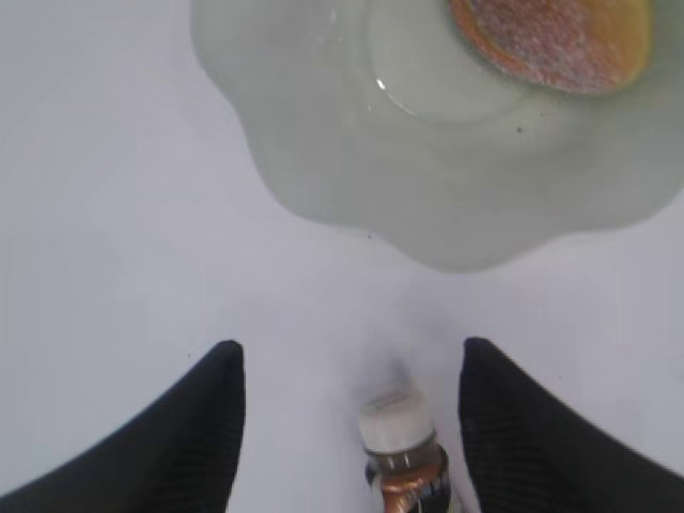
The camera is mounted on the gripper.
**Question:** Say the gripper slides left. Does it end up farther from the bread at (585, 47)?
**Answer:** yes

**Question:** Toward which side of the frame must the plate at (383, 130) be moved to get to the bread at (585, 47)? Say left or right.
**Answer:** right

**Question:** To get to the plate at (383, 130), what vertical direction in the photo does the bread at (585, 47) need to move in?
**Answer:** down

